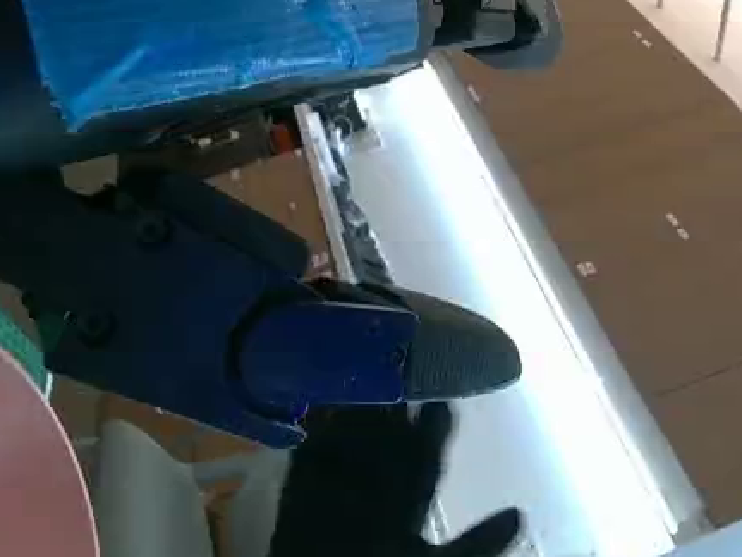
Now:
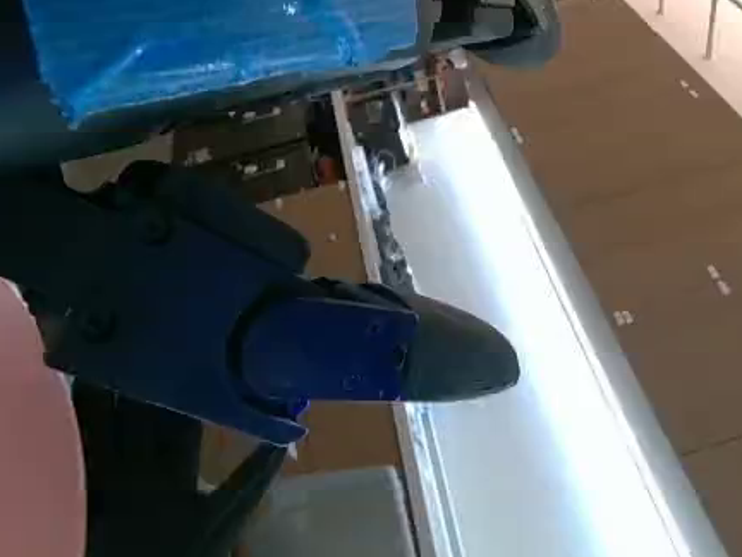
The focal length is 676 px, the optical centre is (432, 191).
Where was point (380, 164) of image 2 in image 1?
[337, 129]
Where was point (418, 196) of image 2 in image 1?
[377, 161]
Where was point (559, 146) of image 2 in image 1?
[516, 103]
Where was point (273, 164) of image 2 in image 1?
[228, 135]
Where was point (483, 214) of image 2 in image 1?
[443, 174]
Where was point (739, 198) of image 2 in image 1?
[695, 145]
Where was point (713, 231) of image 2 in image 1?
[671, 179]
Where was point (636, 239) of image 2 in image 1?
[596, 192]
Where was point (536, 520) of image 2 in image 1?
[511, 471]
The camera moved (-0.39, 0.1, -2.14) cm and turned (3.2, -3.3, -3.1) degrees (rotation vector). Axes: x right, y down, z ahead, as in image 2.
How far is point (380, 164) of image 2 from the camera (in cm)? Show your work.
Same point in image 1: (337, 129)
Lens distortion: small
Corrected for the turn = (337, 129) rotated by (-3.2, 3.3, 3.1) degrees = (379, 163)
Shift in x = 379 - 380 = -1 px, too small to triangulate
Depth by eye ≈ 312.2 cm
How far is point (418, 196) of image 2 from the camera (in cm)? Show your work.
Same point in image 1: (377, 161)
Lens distortion: small
Corrected for the turn = (377, 161) rotated by (-3.2, 3.3, 3.1) degrees = (417, 197)
Shift in x = 417 - 418 = -1 px, too small to triangulate
Depth by eye ≈ 290.9 cm
